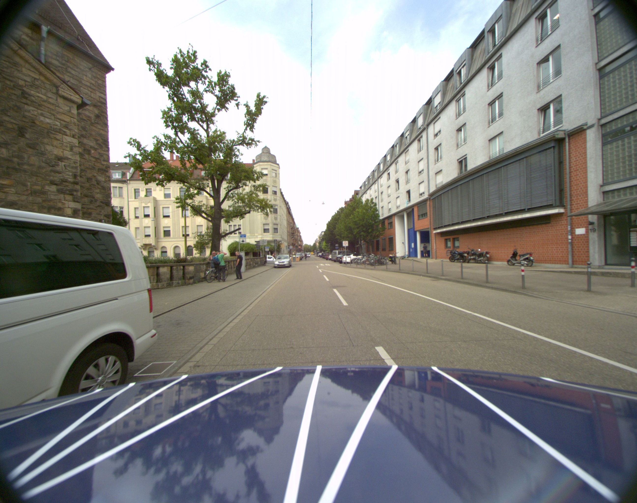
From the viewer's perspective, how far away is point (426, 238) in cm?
3035

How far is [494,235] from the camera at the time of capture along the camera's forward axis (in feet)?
55.8

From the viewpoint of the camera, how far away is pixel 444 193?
21.7 m

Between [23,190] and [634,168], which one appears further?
[634,168]

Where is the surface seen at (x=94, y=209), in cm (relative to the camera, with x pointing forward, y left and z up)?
(1031, 1037, 204)

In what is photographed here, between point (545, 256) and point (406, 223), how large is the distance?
779 inches

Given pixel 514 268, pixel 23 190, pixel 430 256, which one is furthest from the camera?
pixel 430 256

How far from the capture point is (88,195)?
10120mm

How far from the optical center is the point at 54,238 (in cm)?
199

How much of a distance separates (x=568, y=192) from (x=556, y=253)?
3.32 meters

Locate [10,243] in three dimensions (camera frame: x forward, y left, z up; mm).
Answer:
(1699, 2345, 78)

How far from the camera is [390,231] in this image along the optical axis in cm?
3850

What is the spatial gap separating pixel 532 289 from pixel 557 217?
8.30 meters

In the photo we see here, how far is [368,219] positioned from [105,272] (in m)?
34.8

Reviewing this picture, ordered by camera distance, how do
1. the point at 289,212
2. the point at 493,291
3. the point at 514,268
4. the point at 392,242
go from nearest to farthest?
the point at 493,291
the point at 514,268
the point at 392,242
the point at 289,212

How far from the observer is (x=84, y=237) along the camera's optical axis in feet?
7.70

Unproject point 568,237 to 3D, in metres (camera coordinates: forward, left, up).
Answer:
(12.07, -13.43, 0.86)

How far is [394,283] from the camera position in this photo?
1085 cm

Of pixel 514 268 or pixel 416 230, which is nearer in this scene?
pixel 514 268

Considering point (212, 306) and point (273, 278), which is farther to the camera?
point (273, 278)

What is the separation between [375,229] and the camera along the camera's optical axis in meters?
38.9

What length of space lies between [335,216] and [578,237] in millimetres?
51123

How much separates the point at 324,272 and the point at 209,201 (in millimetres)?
33357
